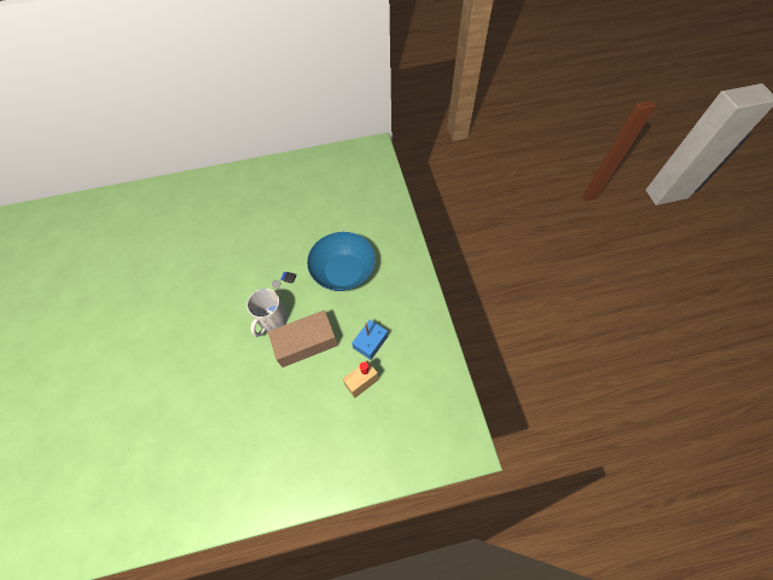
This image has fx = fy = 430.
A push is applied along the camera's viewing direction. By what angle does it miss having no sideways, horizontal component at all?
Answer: ~28°
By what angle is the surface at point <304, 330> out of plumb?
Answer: ~90°
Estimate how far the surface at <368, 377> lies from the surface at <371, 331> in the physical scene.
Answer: ~118 millimetres
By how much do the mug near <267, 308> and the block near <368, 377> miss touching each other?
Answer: ~215 millimetres
